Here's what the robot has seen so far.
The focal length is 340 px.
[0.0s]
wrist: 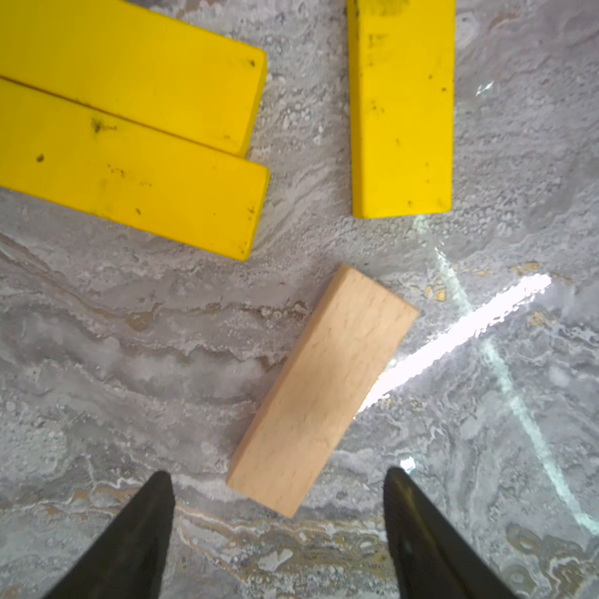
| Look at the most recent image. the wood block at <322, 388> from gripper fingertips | 0.036 m |
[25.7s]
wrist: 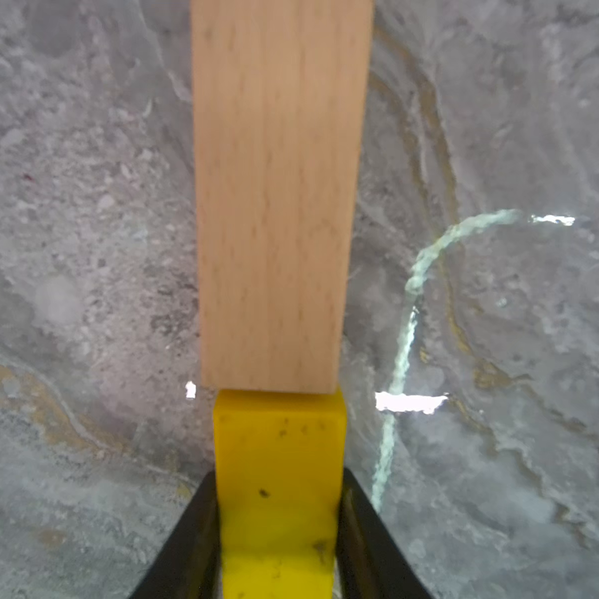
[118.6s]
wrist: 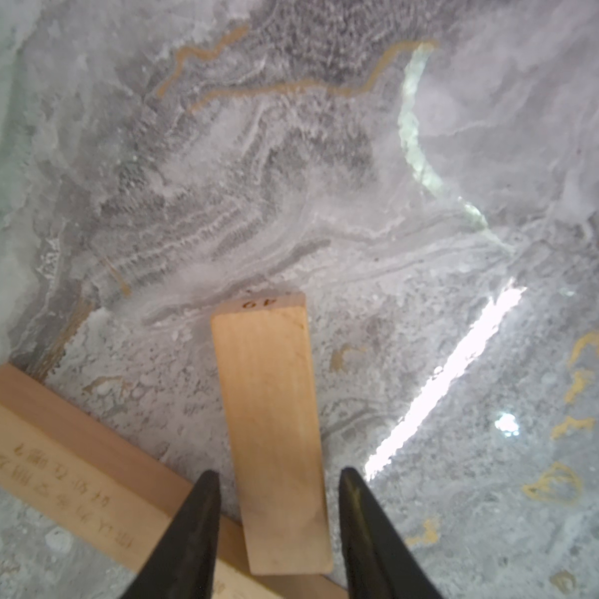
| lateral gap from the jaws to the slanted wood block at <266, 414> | Left 0.003 m |
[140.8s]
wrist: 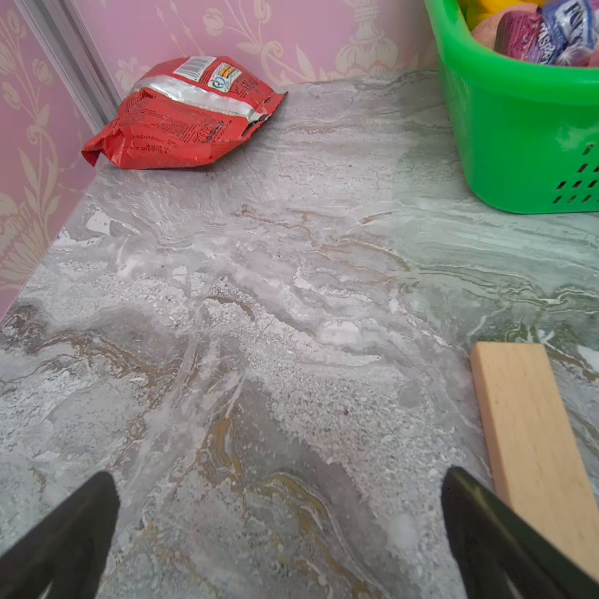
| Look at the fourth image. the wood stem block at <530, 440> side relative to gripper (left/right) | Right |
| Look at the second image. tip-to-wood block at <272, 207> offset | Left 0.001 m, up 0.074 m and back 0.001 m |
